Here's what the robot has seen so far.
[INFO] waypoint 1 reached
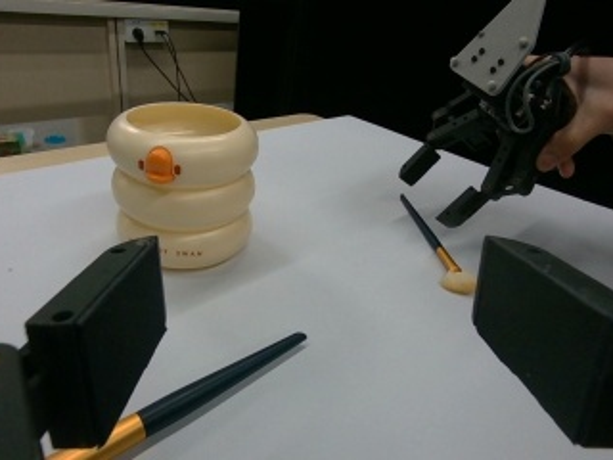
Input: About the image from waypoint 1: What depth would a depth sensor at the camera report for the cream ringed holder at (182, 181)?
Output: around 25.5cm
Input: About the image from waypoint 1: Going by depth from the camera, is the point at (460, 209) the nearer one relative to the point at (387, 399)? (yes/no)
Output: no
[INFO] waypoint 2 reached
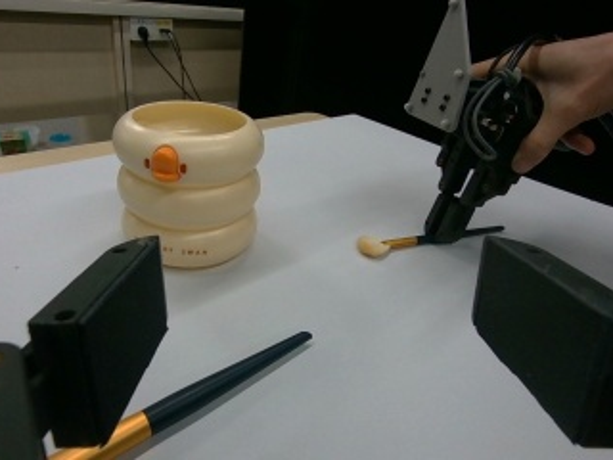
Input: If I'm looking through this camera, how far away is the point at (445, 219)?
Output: around 36.7cm
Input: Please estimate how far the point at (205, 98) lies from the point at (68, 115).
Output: around 57.4cm
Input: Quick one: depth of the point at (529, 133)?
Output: around 30.6cm
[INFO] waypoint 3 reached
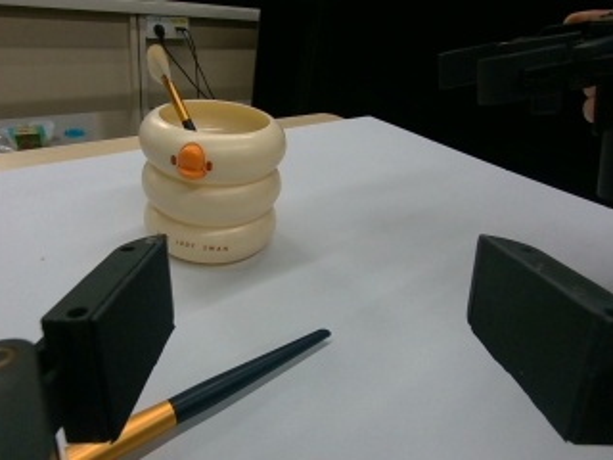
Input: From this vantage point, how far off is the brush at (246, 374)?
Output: around 21.9cm
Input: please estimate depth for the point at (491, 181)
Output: around 54.9cm
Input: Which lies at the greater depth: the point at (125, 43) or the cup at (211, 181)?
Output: the point at (125, 43)
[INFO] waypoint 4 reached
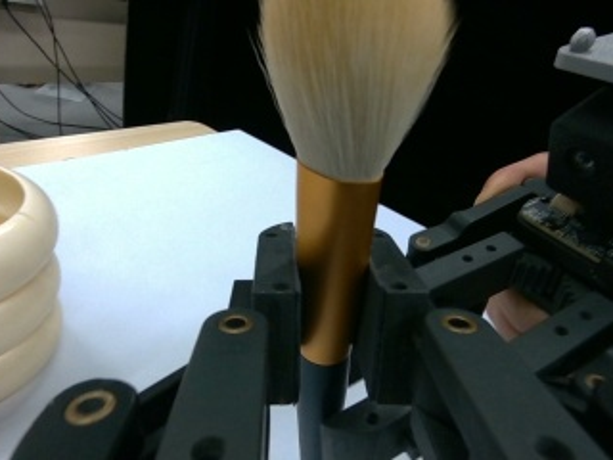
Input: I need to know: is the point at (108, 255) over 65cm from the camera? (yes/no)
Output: no
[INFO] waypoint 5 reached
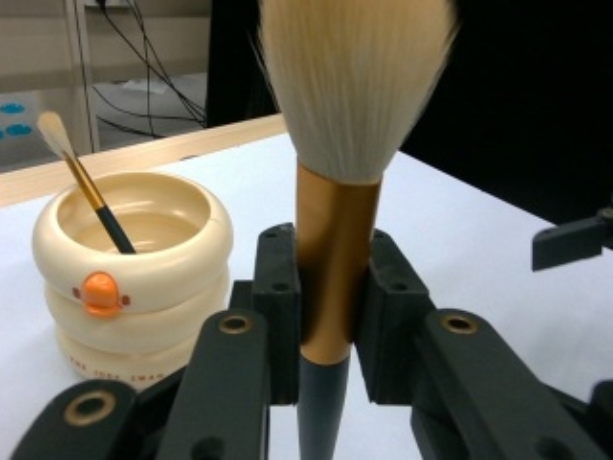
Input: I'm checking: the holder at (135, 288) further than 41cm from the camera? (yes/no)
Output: no
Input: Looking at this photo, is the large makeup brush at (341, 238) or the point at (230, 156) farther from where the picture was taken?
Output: the point at (230, 156)
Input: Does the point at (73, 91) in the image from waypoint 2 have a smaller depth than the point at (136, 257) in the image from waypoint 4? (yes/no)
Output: no
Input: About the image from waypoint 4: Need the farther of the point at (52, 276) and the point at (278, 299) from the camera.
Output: the point at (52, 276)
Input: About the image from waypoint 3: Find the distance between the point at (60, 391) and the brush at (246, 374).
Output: around 16.6cm
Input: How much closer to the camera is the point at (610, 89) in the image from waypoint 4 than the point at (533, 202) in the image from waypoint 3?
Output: 37.8cm
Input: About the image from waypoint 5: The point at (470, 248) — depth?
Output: around 43.1cm
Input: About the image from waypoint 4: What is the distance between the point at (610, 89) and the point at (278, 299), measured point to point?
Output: around 12.6cm
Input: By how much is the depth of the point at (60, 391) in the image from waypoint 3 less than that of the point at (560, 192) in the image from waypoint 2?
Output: 48.2cm
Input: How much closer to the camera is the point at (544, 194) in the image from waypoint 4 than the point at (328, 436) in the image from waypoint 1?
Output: 4.2cm
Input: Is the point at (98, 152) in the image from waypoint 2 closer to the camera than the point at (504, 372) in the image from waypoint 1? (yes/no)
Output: no
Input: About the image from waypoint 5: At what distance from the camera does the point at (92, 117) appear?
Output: around 153.9cm
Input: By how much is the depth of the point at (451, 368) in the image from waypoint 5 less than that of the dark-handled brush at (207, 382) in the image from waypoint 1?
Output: 15.0cm
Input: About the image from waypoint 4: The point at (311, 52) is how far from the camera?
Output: around 6.5cm
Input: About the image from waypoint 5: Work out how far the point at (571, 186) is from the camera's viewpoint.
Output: around 89.7cm
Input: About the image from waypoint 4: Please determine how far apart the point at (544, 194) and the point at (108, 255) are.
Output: around 29.4cm
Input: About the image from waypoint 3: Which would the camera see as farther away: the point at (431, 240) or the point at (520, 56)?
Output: the point at (431, 240)
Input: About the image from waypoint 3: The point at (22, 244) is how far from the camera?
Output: around 29.1cm
